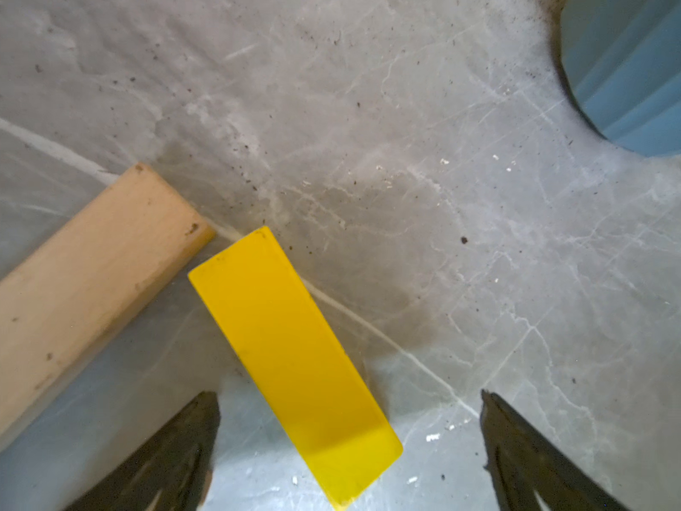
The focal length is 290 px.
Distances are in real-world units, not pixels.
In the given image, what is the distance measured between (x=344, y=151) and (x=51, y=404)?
5.22 inches

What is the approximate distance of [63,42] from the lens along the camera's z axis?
0.103m

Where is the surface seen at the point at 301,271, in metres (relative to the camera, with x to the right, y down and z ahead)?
(-0.015, 0.006, 0.115)

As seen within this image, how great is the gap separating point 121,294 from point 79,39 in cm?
9.1

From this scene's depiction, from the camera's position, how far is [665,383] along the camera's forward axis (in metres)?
0.150

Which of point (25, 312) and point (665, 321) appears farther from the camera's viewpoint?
point (665, 321)

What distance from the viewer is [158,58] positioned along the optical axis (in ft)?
0.358

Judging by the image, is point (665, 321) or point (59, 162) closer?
point (59, 162)

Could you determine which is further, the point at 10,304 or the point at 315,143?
the point at 315,143

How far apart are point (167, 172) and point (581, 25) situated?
20.0 centimetres

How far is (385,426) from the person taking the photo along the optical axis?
0.105 meters

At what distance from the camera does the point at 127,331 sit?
0.102 m

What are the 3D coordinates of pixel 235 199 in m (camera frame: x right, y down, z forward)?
(-0.041, -0.021, 0.112)

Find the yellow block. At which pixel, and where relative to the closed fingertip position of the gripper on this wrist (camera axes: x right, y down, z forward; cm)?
[290, 358], offset (-1.8, -1.5, 0.3)

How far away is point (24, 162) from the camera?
0.098 m

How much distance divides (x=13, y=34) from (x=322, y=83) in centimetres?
11.0

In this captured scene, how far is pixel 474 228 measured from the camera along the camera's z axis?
0.435 feet

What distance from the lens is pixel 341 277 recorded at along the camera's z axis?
0.118 m
